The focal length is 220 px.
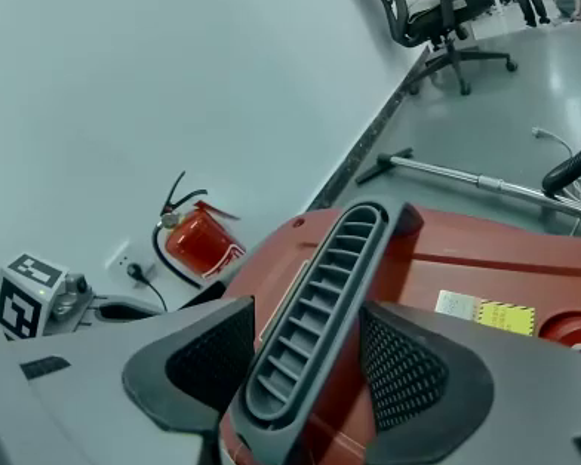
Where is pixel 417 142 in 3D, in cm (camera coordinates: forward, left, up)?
(82.1, -54.7, 37.0)

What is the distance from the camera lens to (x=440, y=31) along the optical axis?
72.7 cm

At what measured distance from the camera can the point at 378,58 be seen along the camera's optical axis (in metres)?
0.95

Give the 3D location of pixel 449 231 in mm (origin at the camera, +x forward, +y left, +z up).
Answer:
(120, -97, -3)

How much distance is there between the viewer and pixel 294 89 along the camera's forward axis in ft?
2.23

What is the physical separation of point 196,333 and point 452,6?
4.405 feet

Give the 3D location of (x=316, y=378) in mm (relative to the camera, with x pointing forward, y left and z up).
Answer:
(82, -9, -57)

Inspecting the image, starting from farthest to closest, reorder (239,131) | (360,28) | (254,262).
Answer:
(360,28) → (239,131) → (254,262)

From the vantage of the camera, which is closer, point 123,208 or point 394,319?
point 394,319

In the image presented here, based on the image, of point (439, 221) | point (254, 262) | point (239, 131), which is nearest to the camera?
point (439, 221)

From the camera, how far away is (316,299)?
0.350 ft

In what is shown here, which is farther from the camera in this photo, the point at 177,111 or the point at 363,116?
the point at 363,116

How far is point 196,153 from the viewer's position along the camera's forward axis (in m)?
0.54

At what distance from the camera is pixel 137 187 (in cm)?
47.5

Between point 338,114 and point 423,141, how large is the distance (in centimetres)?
38.5

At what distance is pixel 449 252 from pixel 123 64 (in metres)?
0.69

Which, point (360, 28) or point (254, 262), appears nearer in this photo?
point (254, 262)

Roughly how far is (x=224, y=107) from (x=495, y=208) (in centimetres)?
79.9

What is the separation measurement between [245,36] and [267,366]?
80.6cm

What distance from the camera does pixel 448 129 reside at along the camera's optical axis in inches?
29.50

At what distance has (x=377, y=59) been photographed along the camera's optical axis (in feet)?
3.10

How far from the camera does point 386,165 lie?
77.7cm

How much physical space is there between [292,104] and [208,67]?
0.31 meters
